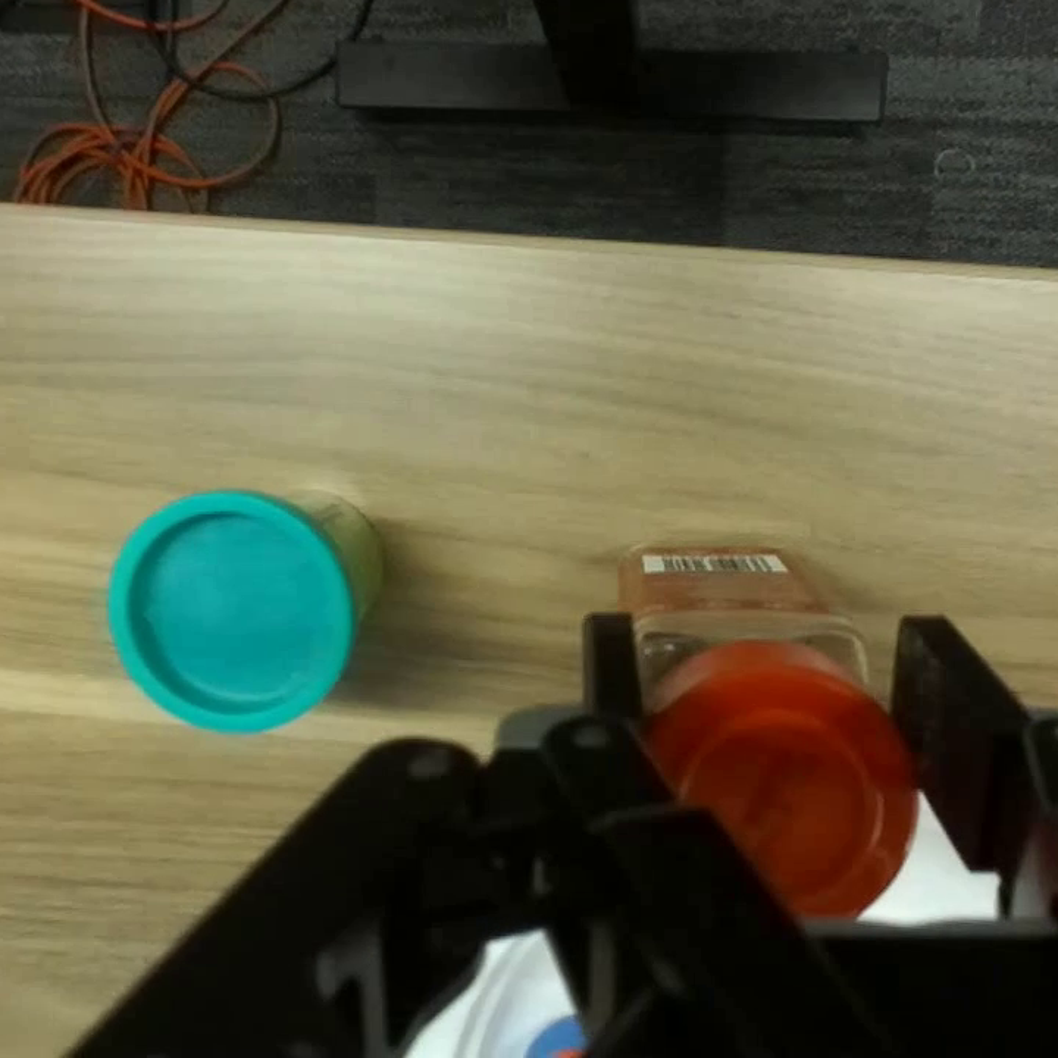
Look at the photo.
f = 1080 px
Tell me if the teal-green lid @ (227, 597) is wider than 0.027m.
Answer: yes
depth of the red lid @ (776, 744)
Answer: 0.15m
